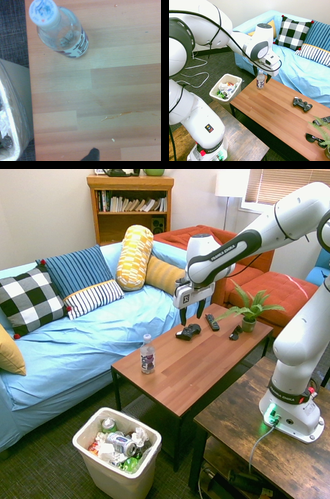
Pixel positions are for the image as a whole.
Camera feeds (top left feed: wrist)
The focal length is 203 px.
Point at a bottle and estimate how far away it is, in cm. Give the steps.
Location: (62, 30)
Edges: (40, 38), (76, 16)
Span in pixels = sqrt((76 - 40)**2 + (38 - 16)**2) = 42 px
Real span ~ 6.4 cm
Distance = focal length * real span / span in pixels = 203 * 6.4 / 42 = 30.9 cm
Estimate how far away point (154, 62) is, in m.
0.442
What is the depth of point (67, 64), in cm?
44.6
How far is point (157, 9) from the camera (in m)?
0.445
